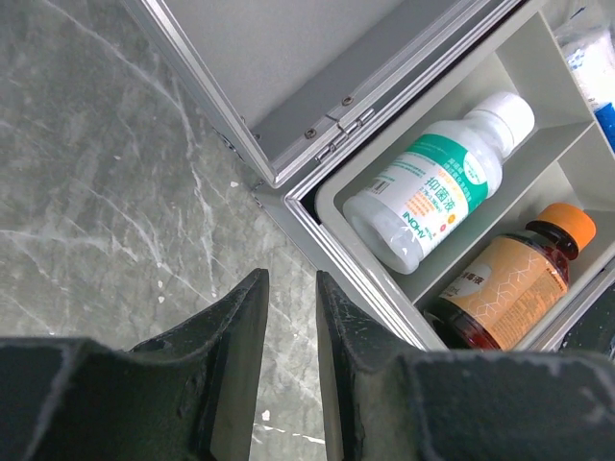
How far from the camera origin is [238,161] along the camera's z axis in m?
0.260

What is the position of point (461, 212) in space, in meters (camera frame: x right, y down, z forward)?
(0.071, -0.009, 0.170)

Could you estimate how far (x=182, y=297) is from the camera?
0.856 feet

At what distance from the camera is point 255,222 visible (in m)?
0.268

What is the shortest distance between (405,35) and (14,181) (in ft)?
0.772

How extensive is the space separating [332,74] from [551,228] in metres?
0.144

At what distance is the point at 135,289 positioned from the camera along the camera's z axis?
0.252m

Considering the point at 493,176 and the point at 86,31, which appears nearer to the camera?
the point at 493,176

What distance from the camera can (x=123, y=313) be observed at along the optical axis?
252mm

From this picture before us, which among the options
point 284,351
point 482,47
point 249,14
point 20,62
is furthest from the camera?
point 284,351

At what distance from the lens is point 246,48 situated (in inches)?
6.14

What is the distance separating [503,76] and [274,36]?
0.460 feet

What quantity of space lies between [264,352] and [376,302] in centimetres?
14.3

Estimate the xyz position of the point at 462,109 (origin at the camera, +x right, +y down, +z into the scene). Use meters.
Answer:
(0.089, -0.070, 0.212)

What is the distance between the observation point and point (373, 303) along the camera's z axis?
0.551 feet

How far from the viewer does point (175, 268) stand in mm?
257

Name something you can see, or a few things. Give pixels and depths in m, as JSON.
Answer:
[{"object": "green label", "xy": [450, 156], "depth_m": 0.167}, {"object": "orange cap", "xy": [568, 226], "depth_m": 0.201}]

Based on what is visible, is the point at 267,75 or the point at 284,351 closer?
the point at 267,75
